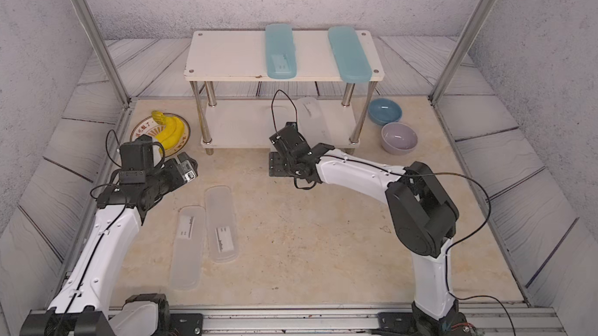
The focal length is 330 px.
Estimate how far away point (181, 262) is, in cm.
84.6
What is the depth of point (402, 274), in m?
0.83
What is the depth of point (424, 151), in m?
1.08
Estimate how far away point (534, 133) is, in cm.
82.7
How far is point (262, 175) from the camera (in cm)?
102.6
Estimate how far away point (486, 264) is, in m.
0.85
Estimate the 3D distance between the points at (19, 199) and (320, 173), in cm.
66.7
